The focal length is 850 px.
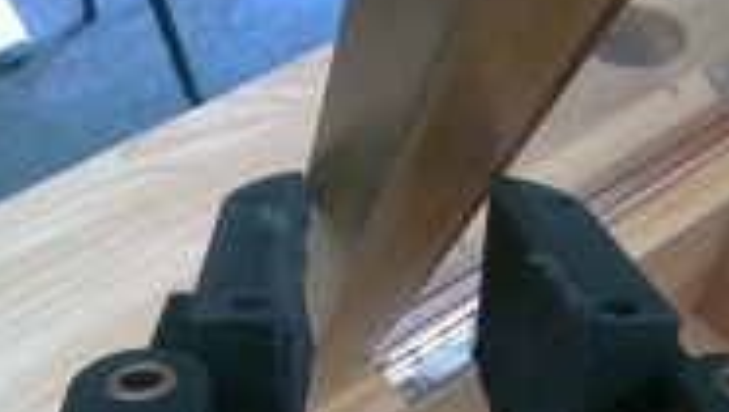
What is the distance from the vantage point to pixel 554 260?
0.086 m

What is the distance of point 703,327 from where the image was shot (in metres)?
0.289

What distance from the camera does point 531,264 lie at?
0.090 meters

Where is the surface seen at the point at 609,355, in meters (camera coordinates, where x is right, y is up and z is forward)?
(0.022, -0.013, 0.077)

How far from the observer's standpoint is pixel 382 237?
11.9 centimetres

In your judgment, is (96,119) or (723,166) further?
(96,119)

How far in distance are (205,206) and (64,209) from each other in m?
0.062

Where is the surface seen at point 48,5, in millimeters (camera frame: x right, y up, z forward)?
(-571, 361, 1511)

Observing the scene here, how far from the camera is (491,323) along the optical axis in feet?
0.335

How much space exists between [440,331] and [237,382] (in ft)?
0.491

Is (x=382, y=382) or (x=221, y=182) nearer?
(x=382, y=382)

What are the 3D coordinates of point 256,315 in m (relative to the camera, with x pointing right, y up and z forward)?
(-0.010, -0.010, 0.076)

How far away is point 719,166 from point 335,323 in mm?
146

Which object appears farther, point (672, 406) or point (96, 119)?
point (96, 119)

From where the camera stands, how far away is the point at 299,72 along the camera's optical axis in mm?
409

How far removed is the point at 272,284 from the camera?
0.081 m

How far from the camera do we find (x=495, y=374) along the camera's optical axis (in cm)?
10.0

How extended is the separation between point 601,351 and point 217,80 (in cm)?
131.0

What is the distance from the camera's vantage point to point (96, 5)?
1.500 m

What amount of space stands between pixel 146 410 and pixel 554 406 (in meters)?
0.039

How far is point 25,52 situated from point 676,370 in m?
1.498

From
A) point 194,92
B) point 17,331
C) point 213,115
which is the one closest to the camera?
point 17,331

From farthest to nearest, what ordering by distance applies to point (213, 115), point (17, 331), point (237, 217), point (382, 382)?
point (213, 115) > point (17, 331) > point (382, 382) > point (237, 217)
